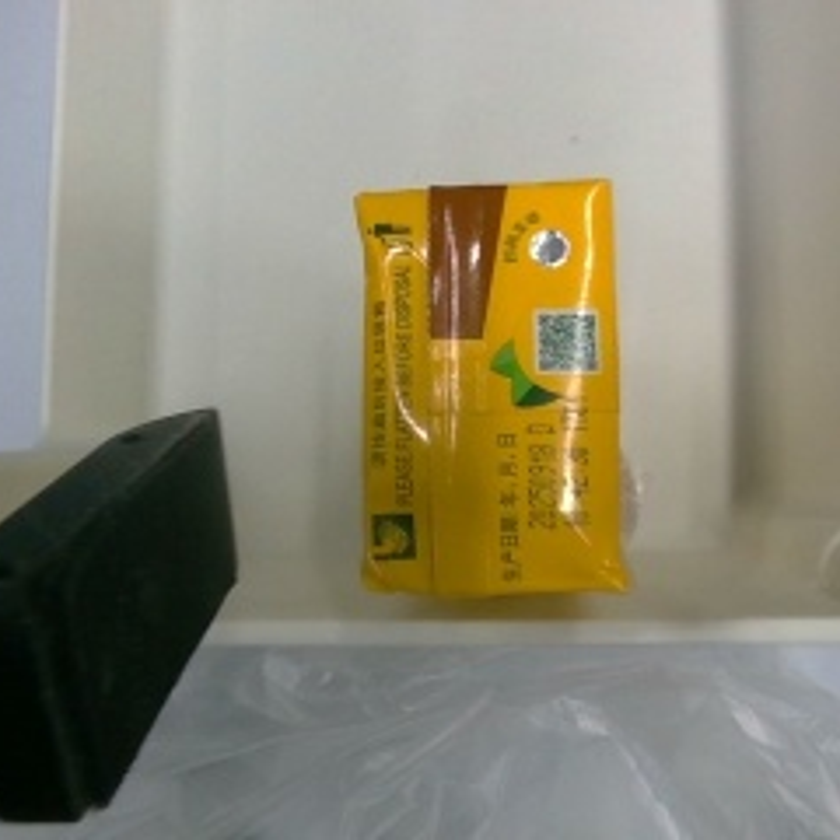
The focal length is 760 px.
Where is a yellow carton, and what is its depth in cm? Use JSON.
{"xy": [491, 344], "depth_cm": 11.3}
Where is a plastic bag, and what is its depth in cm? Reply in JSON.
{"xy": [316, 743], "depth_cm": 20.2}
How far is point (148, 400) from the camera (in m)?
0.216
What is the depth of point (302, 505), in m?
0.215
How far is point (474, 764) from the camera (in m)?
0.209
